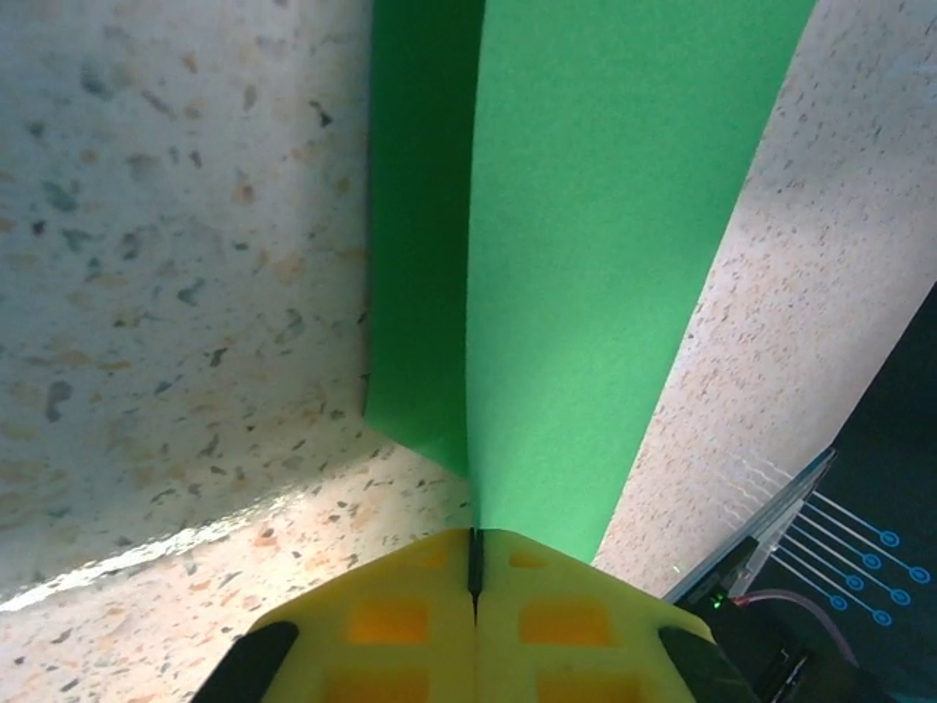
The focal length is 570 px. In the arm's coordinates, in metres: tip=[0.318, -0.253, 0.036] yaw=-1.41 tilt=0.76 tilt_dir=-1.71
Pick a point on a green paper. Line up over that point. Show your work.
Green paper: pixel (622, 113)
Spot straight below the gripper: (388, 472)
Error right in the picture ≈ 0.048 m
Error up in the picture ≈ 0.057 m
Picture right, in the arm's axes = (cos(yaw), sin(yaw)) = (cos(-1.41), sin(-1.41)) = (0.160, -0.987)
Picture up, in the arm's axes = (-sin(yaw), cos(yaw)) = (0.987, 0.160)
Move = error right × picture right + error up × picture up = 0.048 × (0.160, -0.987) + 0.057 × (0.987, 0.160) = (0.064, -0.038) m
Target = tip + move = (0.318, -0.253) + (0.064, -0.038) = (0.382, -0.291) m
Length of the move = √(0.064² + (-0.038)²) = 0.074 m
Lined up to begin with (within 0.02 m)? 0.074 ≥ 0.02, so no
